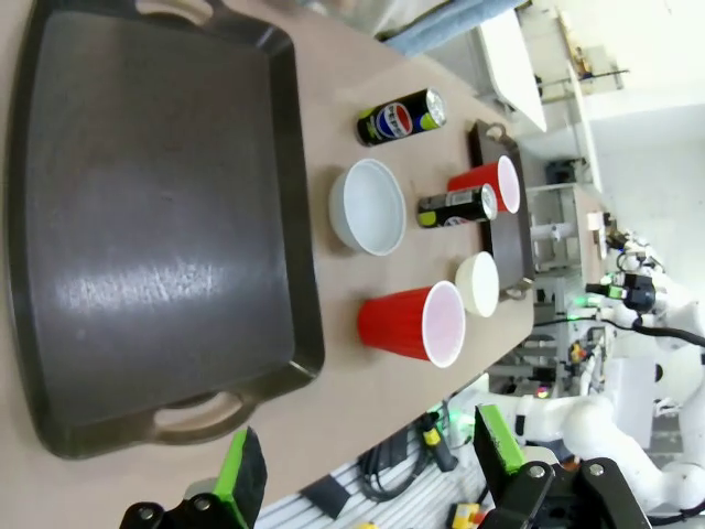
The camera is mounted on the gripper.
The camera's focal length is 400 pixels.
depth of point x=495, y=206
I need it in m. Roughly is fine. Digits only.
0.54
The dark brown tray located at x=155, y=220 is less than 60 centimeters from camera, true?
Yes
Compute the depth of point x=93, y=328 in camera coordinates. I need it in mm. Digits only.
265
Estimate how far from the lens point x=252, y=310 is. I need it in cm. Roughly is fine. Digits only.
38
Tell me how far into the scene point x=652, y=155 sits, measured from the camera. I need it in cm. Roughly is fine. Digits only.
320
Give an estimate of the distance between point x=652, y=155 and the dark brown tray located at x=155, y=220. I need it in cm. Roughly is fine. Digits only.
463
